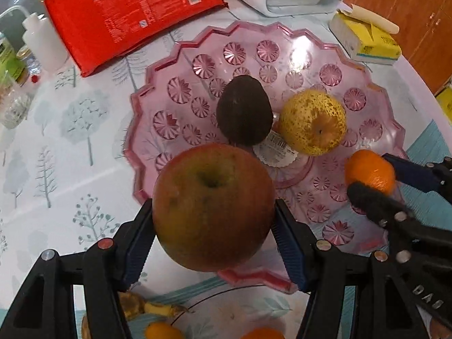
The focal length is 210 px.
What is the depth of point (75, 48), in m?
0.236
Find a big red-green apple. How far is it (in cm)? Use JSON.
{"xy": [213, 207], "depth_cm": 8.0}
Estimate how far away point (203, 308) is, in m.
0.159
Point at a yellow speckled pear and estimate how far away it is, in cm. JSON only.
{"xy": [314, 121], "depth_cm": 17.3}
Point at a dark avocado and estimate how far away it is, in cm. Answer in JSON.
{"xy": [243, 110], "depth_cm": 18.9}
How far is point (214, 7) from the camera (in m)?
0.325
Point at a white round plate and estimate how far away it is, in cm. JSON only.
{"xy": [230, 310], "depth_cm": 15.7}
